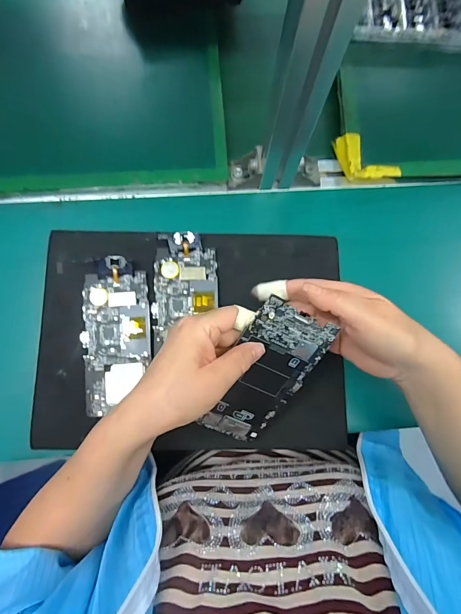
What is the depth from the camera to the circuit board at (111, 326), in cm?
39.3
